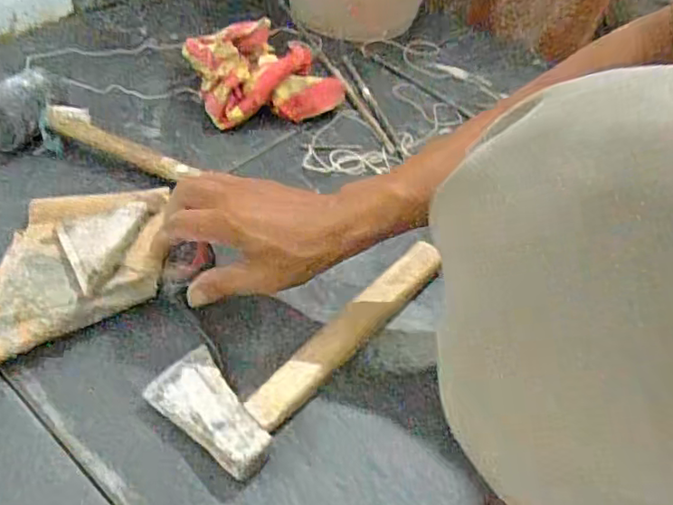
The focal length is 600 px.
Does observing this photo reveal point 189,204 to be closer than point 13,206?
Yes

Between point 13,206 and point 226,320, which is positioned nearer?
point 226,320

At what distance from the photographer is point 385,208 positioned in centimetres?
41.4

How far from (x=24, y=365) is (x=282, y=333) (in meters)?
0.19

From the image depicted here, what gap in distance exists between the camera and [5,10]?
2.708 feet

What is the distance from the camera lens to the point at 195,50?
653 mm

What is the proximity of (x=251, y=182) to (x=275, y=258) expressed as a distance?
0.239ft

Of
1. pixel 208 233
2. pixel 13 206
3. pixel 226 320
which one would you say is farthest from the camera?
pixel 13 206

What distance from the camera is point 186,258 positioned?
480 mm

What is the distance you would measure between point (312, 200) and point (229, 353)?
13.5 centimetres

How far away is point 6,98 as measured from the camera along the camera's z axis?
0.57 meters

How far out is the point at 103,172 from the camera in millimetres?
595

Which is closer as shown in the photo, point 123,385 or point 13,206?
point 123,385

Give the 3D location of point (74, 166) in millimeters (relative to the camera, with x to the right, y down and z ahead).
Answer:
(-272, -89, 592)

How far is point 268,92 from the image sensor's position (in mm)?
656

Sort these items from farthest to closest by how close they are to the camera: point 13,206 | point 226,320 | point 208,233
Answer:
point 13,206
point 226,320
point 208,233

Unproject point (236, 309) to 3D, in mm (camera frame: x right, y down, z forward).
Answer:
(-83, 45, 482)

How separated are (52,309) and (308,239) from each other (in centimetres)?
20.3

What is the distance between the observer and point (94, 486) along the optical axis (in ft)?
1.27

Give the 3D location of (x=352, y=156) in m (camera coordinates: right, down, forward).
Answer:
(0.014, -0.108, 0.662)

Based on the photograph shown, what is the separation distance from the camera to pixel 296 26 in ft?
2.75

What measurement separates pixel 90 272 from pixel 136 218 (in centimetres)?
7.7

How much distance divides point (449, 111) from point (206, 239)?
43.4 centimetres
